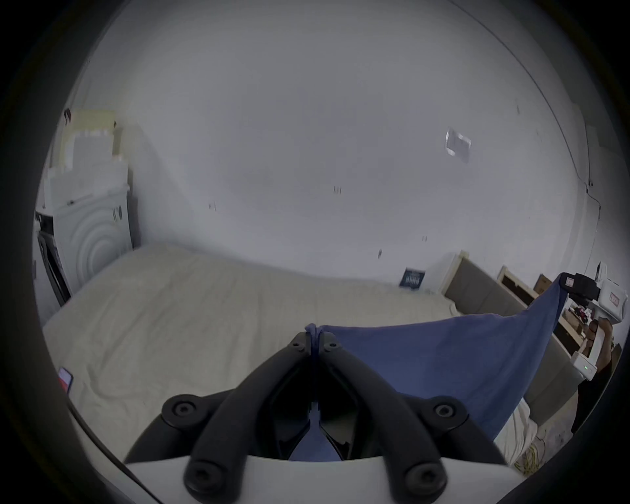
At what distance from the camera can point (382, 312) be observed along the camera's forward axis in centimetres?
81.8

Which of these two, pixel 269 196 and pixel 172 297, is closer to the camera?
pixel 172 297

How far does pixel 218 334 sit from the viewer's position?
512 mm

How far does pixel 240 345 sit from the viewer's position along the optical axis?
19.82 inches

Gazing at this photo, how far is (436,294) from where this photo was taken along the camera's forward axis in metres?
1.07

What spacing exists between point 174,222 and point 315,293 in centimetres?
93.3

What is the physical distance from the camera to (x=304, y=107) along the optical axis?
712mm

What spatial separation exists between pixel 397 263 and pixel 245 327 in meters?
0.92

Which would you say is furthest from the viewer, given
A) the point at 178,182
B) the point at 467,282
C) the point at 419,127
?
the point at 467,282

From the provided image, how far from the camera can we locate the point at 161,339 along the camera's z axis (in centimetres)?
40.3

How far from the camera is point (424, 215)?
0.97 meters

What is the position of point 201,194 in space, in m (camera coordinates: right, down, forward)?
(-0.617, -0.315, 0.857)

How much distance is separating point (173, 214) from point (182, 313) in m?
0.68

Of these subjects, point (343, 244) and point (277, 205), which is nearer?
point (277, 205)

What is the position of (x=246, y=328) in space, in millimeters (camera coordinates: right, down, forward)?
(-235, 259, 569)

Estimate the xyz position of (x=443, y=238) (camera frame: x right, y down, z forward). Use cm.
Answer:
(83.3, -9.4, 103.0)

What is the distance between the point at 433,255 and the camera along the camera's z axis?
3.533ft

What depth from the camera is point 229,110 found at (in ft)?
2.25

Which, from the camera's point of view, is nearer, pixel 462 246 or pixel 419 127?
pixel 419 127

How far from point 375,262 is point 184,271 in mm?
1034

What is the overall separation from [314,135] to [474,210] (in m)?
1.15

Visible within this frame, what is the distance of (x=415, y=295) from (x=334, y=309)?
581 mm

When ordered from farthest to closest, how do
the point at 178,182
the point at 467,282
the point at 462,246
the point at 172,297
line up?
the point at 462,246
the point at 467,282
the point at 178,182
the point at 172,297
